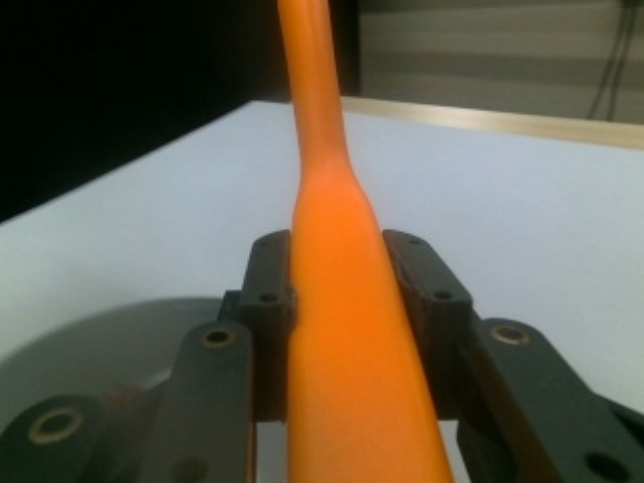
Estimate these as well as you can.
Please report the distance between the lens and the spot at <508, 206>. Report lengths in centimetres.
28.6
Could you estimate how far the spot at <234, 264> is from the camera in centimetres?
27.1
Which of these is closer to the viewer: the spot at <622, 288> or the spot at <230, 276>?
spot at <622, 288>
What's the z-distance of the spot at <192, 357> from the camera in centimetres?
6.6
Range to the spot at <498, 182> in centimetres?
31.2
